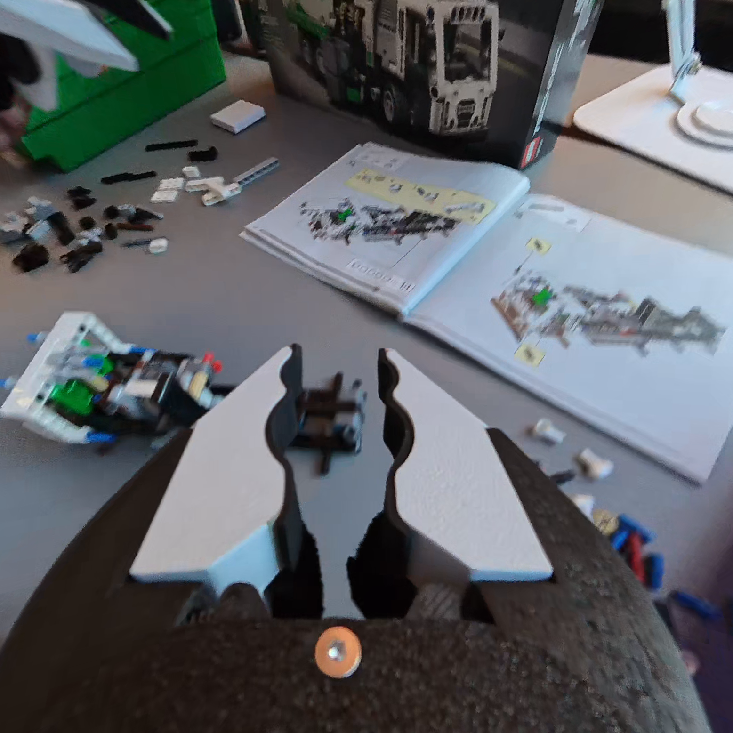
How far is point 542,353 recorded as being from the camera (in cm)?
25.6

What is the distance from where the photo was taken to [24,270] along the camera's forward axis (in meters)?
0.350

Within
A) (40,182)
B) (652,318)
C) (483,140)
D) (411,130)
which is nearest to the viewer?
(652,318)

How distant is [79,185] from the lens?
1.424 feet

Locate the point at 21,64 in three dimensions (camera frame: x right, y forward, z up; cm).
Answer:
(-18.0, 19.7, 15.7)

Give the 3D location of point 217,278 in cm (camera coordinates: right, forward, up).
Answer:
(-13.0, 32.7, 7.5)

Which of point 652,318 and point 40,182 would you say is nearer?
point 652,318

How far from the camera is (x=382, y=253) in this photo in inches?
11.75

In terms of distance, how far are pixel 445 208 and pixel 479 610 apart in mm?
314

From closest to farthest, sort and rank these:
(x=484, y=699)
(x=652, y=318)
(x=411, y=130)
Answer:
(x=484, y=699) → (x=652, y=318) → (x=411, y=130)

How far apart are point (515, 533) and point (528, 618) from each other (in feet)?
0.050

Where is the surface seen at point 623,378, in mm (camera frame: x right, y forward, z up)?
(156, 242, -8)

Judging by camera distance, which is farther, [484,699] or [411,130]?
[411,130]

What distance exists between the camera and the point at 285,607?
18.1cm

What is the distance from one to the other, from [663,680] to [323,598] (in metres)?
0.166

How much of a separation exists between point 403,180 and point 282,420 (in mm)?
333

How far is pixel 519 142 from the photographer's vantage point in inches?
13.57

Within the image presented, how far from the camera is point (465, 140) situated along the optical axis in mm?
377

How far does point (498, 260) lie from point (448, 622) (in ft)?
0.957

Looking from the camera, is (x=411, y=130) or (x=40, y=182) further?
(x=40, y=182)

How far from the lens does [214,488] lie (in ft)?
0.245

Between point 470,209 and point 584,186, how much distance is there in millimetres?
120

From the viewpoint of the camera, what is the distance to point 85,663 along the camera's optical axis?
1.86 inches
